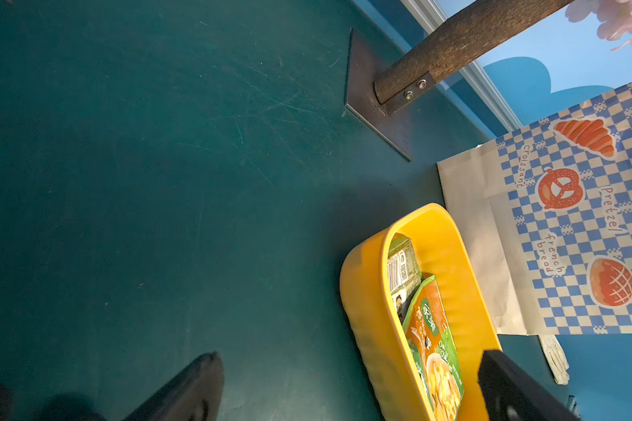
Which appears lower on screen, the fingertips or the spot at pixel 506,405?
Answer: the spot at pixel 506,405
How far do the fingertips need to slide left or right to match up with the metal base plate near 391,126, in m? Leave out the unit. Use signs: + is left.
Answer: -0.052
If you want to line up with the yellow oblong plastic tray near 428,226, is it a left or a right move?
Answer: right
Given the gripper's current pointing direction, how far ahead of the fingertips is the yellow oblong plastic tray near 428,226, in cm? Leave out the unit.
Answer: 18.9
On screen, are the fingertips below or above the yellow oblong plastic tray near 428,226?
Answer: below
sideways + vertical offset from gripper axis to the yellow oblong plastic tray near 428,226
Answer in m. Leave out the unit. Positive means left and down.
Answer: -0.083, 0.069
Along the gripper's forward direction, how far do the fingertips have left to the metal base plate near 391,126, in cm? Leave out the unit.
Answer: 31.0
